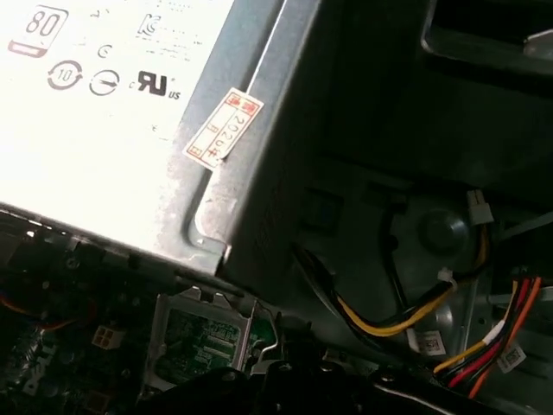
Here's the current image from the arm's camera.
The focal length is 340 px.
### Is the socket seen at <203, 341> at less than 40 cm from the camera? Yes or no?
yes

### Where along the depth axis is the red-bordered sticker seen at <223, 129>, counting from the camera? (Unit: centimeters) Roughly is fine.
6

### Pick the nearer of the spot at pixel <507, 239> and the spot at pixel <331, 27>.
spot at pixel <331, 27>

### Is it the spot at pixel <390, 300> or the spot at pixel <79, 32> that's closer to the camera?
spot at pixel <79, 32>

